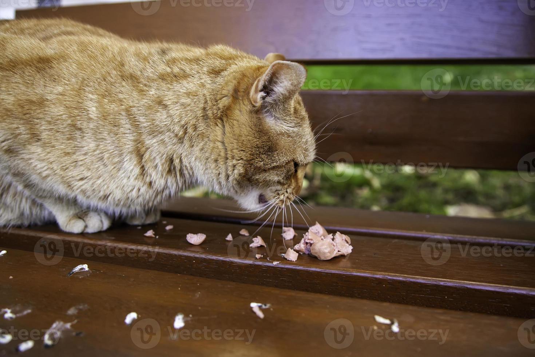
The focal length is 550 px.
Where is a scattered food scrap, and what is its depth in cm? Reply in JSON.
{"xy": [324, 243], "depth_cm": 43.3}
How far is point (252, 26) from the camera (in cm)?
64.9
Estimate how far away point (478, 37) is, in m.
0.589
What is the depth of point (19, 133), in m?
0.454
